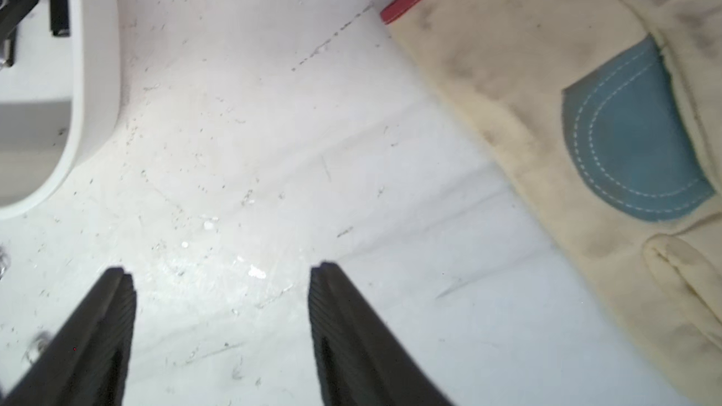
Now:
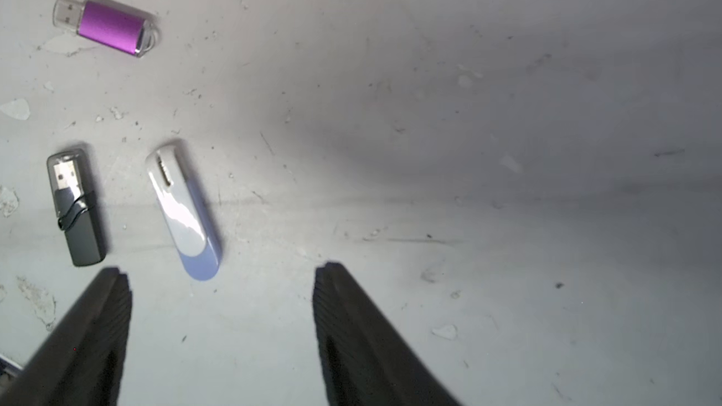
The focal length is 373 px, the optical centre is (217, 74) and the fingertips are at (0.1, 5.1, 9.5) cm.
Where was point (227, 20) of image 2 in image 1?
[48, 233]
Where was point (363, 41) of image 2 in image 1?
[138, 219]
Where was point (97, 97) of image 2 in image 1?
out of view
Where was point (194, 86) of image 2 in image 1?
[42, 288]
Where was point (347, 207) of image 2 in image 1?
[168, 342]
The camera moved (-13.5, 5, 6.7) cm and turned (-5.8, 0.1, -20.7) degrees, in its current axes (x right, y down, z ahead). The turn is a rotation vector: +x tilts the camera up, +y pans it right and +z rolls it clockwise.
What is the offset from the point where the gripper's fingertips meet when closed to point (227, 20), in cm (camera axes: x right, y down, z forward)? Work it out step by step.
Same point in image 1: (48, 233)
Lens distortion: small
Without the rotation = (48, 233) rotated by (5.8, -0.1, 20.7) degrees = (15, 124)
Disparity in x = 15 - 227 = -212 px
Pixels from centre = 15 - 217 = -202 px
Depth = (focal length × move right - pixels from centre × move ahead) / disparity = (373 × (-13.5) - (-202) × 6.7) / (-212) = (-5035.5 - (-1353.4)) / (-212) = -3682.1 / (-212) = 17.4 cm
Right of the camera = (x - centre x) × depth / focal length = (227 - 217) × 17.4 / 373 = 0.5 cm
Down from the camera = (y - centre y) × depth / focal length = (20 - 74) × 17.4 / 373 = -2.5 cm
Offset = (right, down, depth) - fingertips = (0.5, -2.5, 17.4) - (0.1, 5.1, 9.5) = (0.4, -7.6, 7.9) cm
Would the fingertips close on that exact spot? no
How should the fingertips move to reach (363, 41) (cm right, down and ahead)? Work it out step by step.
Same point in image 1: (138, 219)
Lens distortion: small
Without the rotation = (138, 219) rotated by (5.8, -0.1, 20.7) degrees = (101, 142)
Disparity in x = 101 - 363 = -262 px
Pixels from centre = 101 - 217 = -116 px
Depth = (focal length × move right - pixels from centre × move ahead) / disparity = (373 × (-13.5) - (-116) × 6.7) / (-262) = (-5035.5 - (-777.2)) / (-262) = -4258.3 / (-262) = 16.3 cm
Right of the camera = (x - centre x) × depth / focal length = (363 - 217) × 16.3 / 373 = 6.4 cm
Down from the camera = (y - centre y) × depth / focal length = (41 - 74) × 16.3 / 373 = -1.4 cm
Offset = (right, down, depth) - fingertips = (6.4, -1.4, 16.3) - (0.1, 5.1, 9.5) = (6.3, -6.5, 6.8) cm
Would the fingertips close on that exact spot? no
